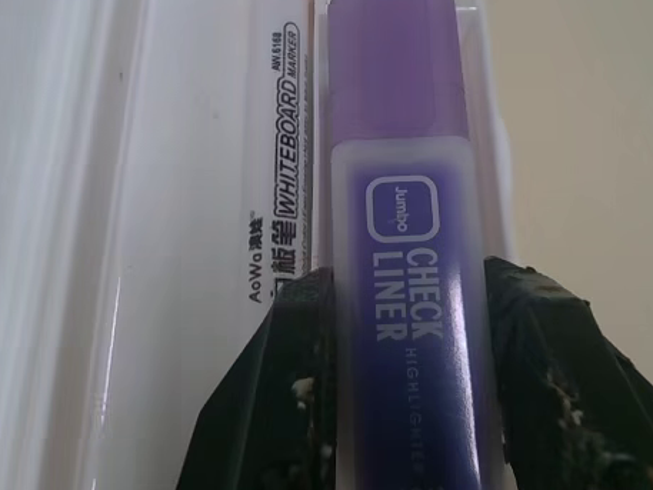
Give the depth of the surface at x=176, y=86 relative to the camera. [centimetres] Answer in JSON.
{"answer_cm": 13.6}
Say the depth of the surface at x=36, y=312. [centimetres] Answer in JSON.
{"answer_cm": 11.5}
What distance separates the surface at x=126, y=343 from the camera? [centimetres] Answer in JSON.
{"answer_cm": 11.8}
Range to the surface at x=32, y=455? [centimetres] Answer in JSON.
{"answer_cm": 10.8}
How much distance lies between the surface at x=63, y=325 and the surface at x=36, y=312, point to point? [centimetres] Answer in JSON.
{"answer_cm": 0.6}
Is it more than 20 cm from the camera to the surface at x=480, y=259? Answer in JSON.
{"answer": false}
